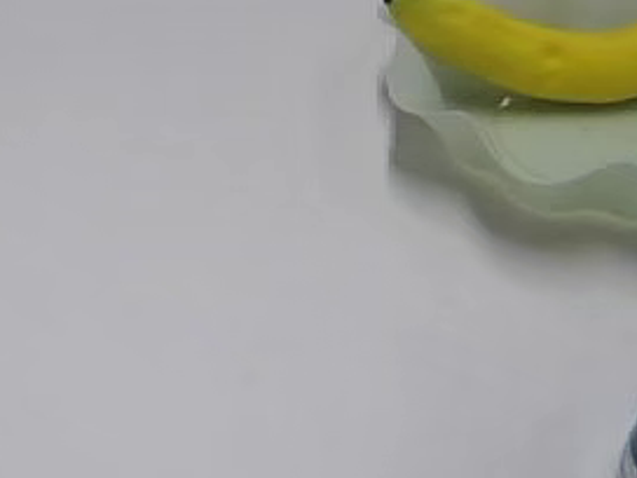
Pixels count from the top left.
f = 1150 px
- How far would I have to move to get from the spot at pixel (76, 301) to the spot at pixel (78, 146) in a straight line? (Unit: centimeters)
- 10.4cm
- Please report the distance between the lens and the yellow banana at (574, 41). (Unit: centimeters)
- 58.1cm
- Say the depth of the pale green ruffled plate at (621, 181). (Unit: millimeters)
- 491mm
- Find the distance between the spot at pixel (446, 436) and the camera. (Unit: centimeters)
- 44.5cm
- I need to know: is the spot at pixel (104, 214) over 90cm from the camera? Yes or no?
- no
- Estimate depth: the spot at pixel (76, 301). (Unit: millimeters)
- 485mm
